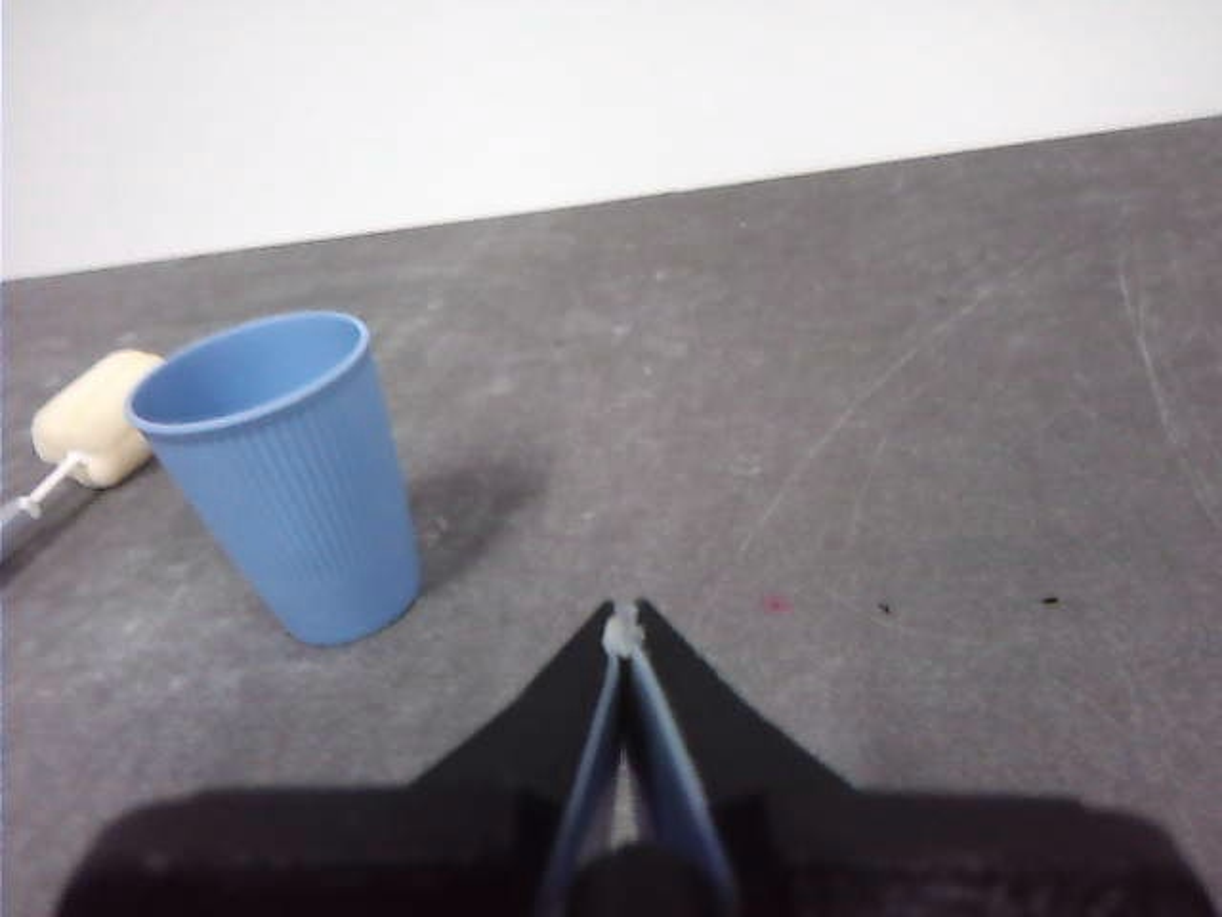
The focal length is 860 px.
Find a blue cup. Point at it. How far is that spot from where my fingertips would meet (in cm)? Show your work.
Where the fingertips would meet: pixel (625, 622), depth ≈ 13.4 cm
Blue cup: pixel (264, 419), depth ≈ 26.0 cm
Ahead = object depth - fingertip depth = 26.0 - 13.4 = 12.6 cm
Right of the fingertips ≈ -10.9 cm
Down from the fingertips ≈ -3.7 cm
Total distance = sqrt(ahead^2 + right^2 + down^2) = sqrt(12.6^2 + (-10.9)^2 + (-3.7)^2) = 17.1 cm
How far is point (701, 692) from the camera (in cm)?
9.8
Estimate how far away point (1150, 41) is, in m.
0.631
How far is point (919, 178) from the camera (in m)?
0.661
